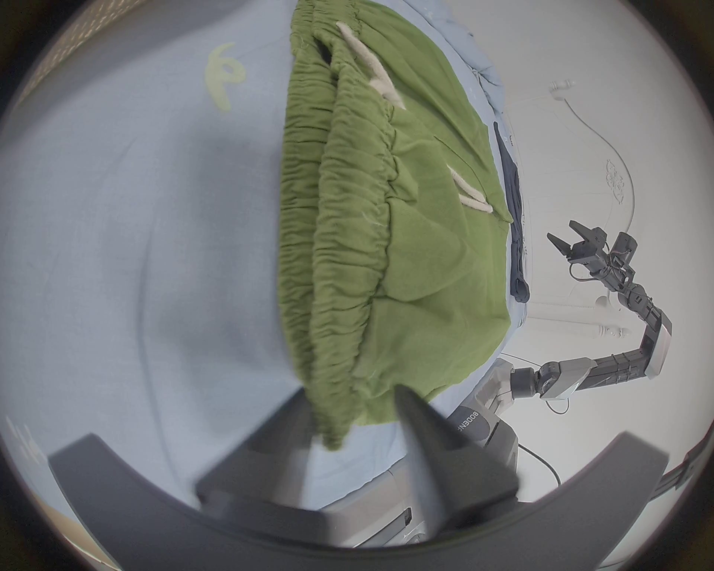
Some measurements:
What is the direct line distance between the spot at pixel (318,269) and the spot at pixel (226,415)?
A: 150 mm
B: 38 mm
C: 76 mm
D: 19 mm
C: 76 mm
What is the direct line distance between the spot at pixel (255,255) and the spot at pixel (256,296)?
17 mm
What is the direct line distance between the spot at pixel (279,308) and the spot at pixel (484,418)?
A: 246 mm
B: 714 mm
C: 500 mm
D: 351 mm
D: 351 mm
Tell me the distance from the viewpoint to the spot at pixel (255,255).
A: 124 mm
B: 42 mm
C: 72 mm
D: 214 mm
C: 72 mm
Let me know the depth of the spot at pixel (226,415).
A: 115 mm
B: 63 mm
B: 63 mm
